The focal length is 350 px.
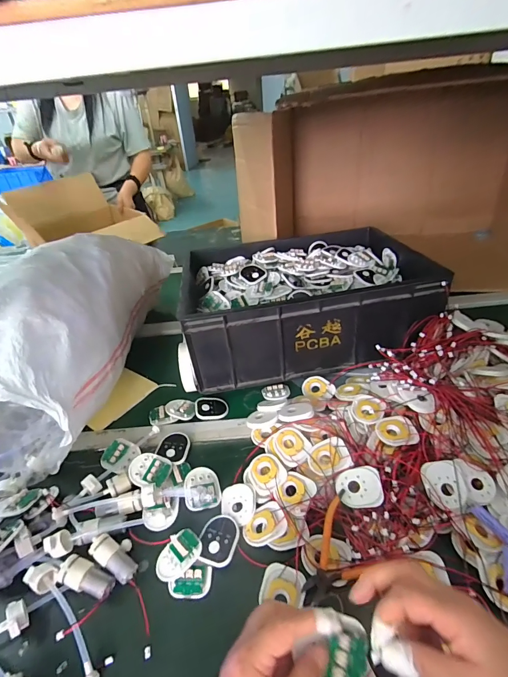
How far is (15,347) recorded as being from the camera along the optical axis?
1.670 ft

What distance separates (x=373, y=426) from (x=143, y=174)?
4.526 feet

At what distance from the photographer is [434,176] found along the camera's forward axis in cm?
116.8

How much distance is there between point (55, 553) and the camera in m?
0.414

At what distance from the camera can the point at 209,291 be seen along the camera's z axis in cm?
72.7

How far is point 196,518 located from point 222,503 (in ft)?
0.131

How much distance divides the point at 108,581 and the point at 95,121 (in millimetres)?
1472

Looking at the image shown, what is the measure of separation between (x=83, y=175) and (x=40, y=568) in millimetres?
1363

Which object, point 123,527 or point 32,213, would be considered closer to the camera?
point 123,527

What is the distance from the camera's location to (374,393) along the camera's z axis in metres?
0.586

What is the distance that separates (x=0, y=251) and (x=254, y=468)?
4.915ft

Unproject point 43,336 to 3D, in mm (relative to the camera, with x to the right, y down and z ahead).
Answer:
(-327, -3, 538)

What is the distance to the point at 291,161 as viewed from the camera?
3.765 ft

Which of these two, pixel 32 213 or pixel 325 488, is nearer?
pixel 325 488

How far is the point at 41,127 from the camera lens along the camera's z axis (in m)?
1.290

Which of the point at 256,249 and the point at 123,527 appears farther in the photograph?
the point at 256,249

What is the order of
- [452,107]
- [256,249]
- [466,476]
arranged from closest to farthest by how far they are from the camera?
[466,476] < [256,249] < [452,107]

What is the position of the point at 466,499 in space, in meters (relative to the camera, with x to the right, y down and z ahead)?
(0.262, 0.198, 0.428)

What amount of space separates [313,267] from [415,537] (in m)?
0.517

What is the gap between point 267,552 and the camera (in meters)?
0.430

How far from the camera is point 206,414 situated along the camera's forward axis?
0.610m

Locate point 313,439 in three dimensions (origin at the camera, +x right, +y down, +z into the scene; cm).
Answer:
(9.0, 15.2, 52.5)

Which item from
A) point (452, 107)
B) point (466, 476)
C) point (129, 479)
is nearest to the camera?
point (466, 476)
